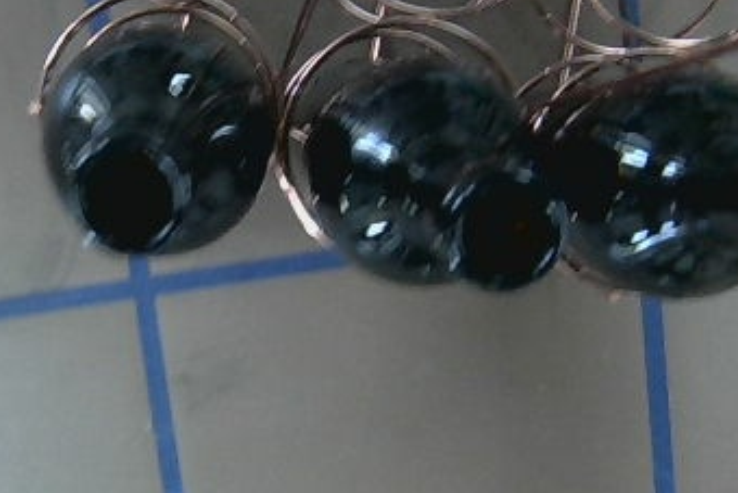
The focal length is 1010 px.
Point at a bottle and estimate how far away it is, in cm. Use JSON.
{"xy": [686, 181], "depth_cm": 29.0}
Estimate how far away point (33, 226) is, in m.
0.473
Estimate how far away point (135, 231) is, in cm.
21.9
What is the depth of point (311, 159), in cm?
33.4
